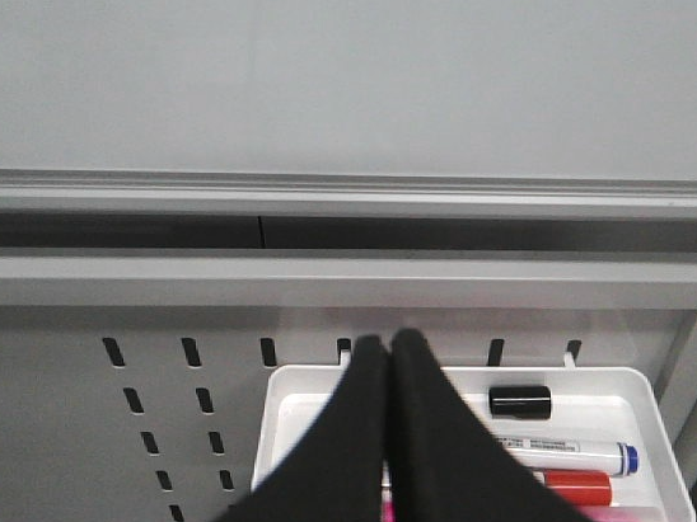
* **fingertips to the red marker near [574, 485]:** 23.4 cm
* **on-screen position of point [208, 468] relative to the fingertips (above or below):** Below
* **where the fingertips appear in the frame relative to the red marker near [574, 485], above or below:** Above
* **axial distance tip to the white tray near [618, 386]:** 18.7 cm
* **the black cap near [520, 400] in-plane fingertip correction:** Right: 7.1 cm; down: 14.5 cm
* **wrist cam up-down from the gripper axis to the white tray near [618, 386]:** Down: 14.0 cm
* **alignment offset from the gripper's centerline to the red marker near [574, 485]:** Right: 9.0 cm; down: 16.4 cm
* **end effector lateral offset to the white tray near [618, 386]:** Right: 12.5 cm
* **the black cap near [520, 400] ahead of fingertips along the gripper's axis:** 18.1 cm
